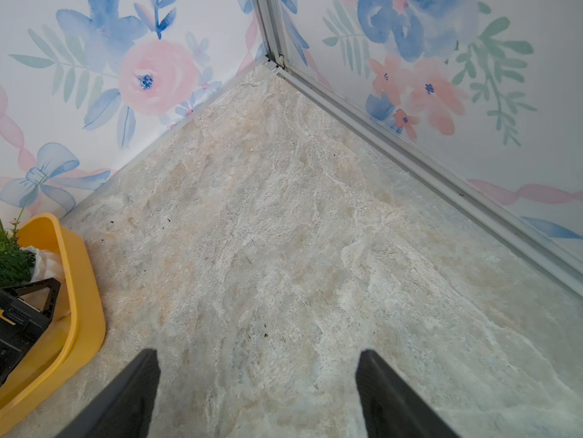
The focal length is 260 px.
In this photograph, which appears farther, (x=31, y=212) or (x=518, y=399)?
(x=31, y=212)

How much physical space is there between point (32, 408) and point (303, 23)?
68.1 cm

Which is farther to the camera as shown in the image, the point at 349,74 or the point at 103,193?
the point at 103,193

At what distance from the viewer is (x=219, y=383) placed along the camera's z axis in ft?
1.070

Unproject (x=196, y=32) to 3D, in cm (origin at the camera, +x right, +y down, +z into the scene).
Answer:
(-16.4, -29.6, 42.6)

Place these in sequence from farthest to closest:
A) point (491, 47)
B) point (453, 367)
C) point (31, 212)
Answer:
point (31, 212) > point (453, 367) > point (491, 47)

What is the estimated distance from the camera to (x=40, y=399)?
12.76 inches

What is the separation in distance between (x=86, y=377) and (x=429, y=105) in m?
0.591

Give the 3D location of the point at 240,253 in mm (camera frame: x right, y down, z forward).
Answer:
(-80, 49, 391)

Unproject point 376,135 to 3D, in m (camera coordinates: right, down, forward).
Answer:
(0.138, -0.131, 0.459)

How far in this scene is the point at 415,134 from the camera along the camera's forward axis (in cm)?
40.3

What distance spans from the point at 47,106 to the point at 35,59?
0.061 m

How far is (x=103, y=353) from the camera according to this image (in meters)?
0.363

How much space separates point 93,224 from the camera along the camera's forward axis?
1.580 feet

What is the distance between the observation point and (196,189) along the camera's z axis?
18.26 inches

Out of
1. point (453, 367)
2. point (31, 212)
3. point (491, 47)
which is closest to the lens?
point (491, 47)

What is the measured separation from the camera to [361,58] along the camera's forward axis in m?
0.396

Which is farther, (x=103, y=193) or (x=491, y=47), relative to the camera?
(x=103, y=193)

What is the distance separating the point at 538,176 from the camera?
31.2 centimetres

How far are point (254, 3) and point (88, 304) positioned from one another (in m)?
0.532

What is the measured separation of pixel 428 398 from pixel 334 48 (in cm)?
45.4

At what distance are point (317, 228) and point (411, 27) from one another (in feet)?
0.815

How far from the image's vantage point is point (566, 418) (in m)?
0.277
